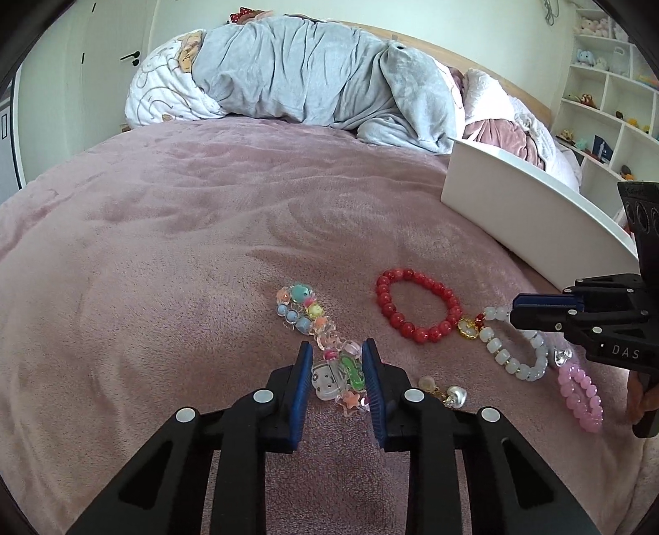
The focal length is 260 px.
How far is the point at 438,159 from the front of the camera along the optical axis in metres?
0.557

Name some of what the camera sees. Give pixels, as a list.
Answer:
- multicoloured charm bracelet [308, 316]
- red bead bracelet [418, 303]

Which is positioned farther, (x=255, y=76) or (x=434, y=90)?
(x=255, y=76)

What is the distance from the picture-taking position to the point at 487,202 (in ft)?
0.886

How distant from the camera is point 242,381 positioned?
11.4cm

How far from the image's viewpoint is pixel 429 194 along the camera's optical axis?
0.347m

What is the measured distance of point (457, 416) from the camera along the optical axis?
67 millimetres

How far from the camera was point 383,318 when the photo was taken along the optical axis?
165mm

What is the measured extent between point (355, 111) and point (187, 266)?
0.682 metres

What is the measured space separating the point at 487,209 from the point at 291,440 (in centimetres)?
32.3

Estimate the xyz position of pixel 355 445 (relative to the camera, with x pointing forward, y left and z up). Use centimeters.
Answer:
(9.7, -1.2, -8.1)

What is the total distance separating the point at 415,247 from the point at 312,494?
216 mm

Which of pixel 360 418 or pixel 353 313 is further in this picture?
pixel 353 313

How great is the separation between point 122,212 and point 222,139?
13.22 inches

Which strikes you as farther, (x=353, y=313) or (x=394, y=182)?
(x=394, y=182)

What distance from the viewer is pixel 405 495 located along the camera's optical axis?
7.8 cm

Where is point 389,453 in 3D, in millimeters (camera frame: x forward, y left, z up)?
(95, -28, -87)

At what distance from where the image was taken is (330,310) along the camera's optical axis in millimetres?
162
